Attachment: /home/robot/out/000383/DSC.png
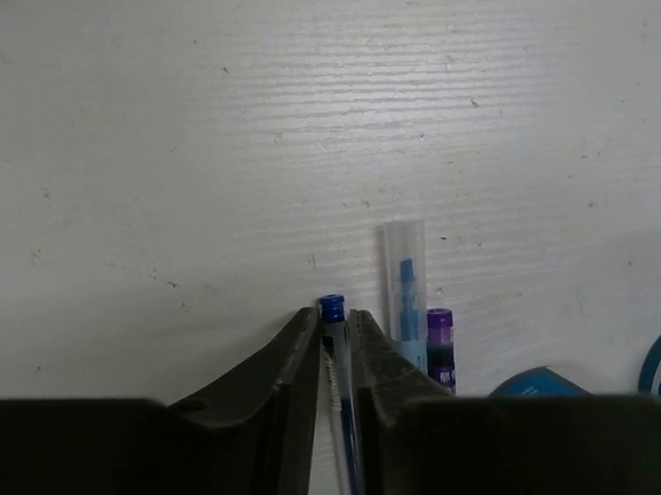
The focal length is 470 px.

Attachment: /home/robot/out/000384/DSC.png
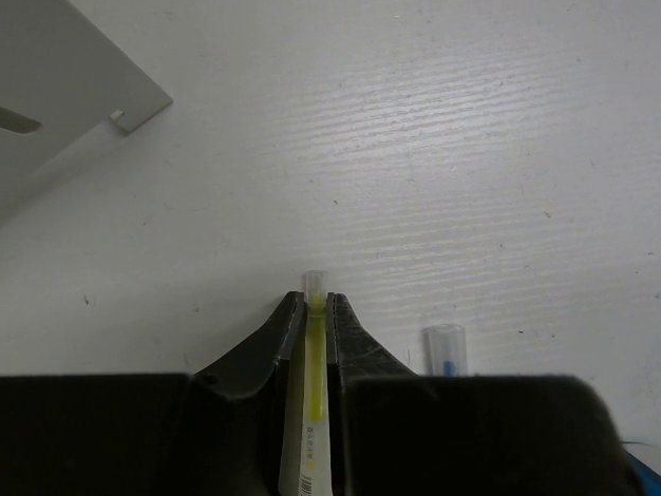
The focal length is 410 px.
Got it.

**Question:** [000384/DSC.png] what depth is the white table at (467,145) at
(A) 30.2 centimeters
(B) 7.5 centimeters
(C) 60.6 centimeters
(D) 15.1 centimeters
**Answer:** D

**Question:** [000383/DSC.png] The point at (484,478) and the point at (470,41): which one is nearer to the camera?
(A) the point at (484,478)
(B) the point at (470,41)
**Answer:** A

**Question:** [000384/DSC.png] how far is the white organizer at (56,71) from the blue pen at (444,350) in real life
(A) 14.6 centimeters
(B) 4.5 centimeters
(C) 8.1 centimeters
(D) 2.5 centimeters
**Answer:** A

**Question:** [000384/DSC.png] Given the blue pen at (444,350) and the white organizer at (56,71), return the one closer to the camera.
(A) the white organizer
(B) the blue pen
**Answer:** A

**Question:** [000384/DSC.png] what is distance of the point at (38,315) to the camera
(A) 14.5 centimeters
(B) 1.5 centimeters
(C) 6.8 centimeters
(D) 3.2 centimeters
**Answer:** A

